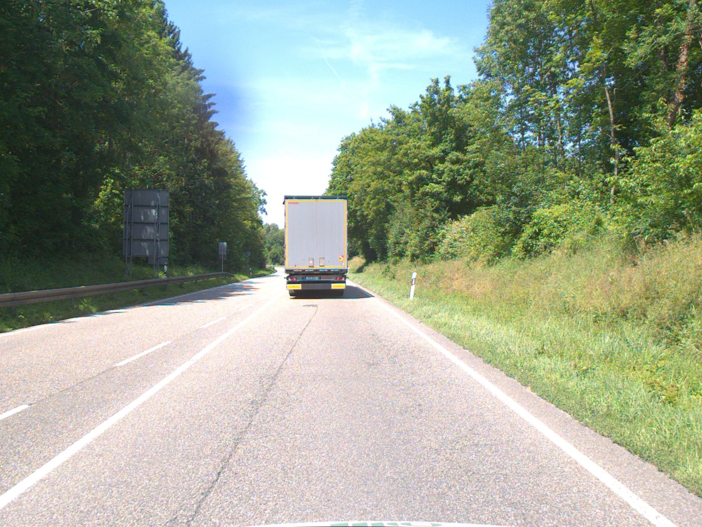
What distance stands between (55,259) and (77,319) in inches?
534

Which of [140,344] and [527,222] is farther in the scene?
[527,222]

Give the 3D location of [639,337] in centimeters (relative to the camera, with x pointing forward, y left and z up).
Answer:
(1152, -468, -113)

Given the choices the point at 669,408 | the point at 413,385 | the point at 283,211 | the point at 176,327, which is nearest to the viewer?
the point at 669,408

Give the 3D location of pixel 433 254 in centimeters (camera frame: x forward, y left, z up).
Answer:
(4754, -556, 55)

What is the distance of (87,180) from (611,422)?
30.1 metres

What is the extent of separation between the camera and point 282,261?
27.8 metres

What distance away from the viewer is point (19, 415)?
23.5 ft

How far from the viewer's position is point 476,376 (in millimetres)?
9575

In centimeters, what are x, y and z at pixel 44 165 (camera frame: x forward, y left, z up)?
(3321, 1439, 439)

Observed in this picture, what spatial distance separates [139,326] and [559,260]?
38.9ft

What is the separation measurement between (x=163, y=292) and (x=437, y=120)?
85.2 feet

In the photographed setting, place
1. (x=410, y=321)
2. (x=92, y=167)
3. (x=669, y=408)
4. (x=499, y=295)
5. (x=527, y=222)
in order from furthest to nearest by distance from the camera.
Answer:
(x=92, y=167)
(x=527, y=222)
(x=499, y=295)
(x=410, y=321)
(x=669, y=408)

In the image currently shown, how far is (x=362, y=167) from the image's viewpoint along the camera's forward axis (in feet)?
242

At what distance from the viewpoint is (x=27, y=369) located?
1029 centimetres

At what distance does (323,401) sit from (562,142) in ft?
94.4

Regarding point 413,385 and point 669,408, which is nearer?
point 669,408

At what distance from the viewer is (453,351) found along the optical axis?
12.3 metres

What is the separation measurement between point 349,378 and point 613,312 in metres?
6.47

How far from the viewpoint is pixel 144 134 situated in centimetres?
3197

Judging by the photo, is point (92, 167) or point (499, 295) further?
point (92, 167)

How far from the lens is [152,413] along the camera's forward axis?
23.6ft

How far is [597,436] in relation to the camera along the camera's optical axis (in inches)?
250
